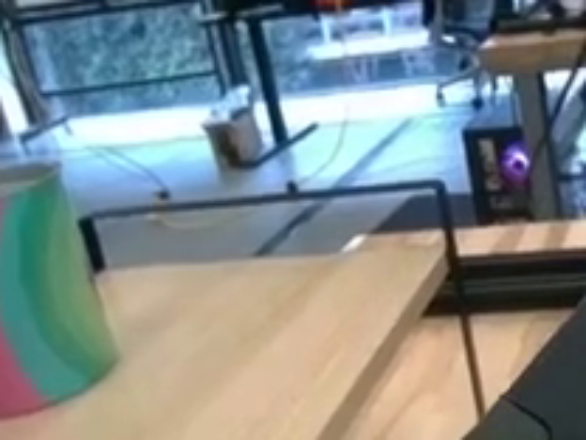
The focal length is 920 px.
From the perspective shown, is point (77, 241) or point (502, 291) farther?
point (502, 291)

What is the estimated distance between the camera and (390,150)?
3890 millimetres

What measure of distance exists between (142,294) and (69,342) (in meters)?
0.09

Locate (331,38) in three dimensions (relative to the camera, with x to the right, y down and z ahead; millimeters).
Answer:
(188, -855, 4359)

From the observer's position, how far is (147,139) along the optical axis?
500.7cm

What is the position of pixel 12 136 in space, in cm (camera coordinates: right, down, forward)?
(-136.8, -43.8, 517.1)

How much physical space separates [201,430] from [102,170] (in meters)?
4.38

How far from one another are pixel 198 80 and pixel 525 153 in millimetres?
2814

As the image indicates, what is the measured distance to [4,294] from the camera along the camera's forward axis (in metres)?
0.38

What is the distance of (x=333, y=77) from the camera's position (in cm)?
440.7

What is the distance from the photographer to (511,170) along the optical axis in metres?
2.53

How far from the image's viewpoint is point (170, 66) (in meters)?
4.95

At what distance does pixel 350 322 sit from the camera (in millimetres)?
395

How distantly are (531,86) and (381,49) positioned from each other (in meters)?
2.18

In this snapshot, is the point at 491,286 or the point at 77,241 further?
the point at 491,286

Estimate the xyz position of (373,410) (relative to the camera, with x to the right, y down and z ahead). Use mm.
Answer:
(55, 125, 616)

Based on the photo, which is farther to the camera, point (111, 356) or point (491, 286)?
point (491, 286)

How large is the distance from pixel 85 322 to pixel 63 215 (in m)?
0.04

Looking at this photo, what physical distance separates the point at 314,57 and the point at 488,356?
3869mm

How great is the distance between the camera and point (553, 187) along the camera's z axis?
2238mm

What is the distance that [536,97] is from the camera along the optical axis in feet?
7.13
